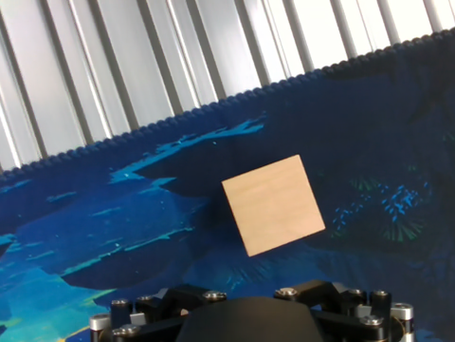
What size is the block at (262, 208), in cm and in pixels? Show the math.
Physical size ≈ 6.0 cm
Opposite edges: (235, 219), (311, 191)
Size in pixels = sqrt((311 - 235)^2 + (219 - 191)^2) = 81 px
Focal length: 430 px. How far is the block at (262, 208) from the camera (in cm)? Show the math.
Distance = focal length * physical size / size in pixels = 430 * 6.0 / 81 = 31.9 cm
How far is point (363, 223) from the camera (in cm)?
37.9
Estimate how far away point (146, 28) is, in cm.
37.1
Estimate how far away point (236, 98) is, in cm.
37.4
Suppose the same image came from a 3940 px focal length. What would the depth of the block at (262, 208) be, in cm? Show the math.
Distance = focal length * physical size / size in pixels = 3940 * 6.0 / 81 = 291.9 cm
